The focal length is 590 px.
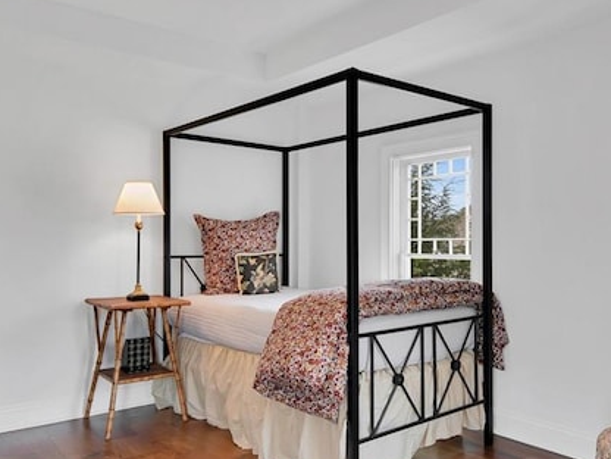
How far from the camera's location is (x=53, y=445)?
3467mm

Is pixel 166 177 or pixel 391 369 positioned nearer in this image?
pixel 391 369

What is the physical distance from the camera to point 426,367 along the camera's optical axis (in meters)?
3.12

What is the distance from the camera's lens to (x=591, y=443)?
2.96 m

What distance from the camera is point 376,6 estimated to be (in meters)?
3.33

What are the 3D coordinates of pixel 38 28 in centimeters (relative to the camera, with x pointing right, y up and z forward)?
(-147, 111, 345)

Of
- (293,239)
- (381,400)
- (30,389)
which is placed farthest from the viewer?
(293,239)

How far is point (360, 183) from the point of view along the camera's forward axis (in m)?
4.49

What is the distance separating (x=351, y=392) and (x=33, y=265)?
2.29m

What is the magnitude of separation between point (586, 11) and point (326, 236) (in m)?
2.60

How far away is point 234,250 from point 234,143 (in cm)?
79

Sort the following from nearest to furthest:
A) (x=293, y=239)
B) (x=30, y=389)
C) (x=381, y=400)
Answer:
(x=381, y=400), (x=30, y=389), (x=293, y=239)

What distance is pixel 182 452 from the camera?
10.8 ft

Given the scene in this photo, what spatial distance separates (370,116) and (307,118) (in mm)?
807

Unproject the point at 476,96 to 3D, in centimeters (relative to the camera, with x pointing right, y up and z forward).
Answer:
(107, 83, 361)

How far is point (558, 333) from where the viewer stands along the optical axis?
315 centimetres

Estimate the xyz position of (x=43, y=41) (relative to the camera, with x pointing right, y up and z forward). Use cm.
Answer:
(-149, 107, 354)

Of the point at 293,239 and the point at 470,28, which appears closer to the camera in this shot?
the point at 470,28

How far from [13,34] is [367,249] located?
258cm

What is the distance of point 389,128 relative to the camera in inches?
142

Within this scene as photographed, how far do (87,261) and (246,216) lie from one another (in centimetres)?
123

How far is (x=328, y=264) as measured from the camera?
15.8ft
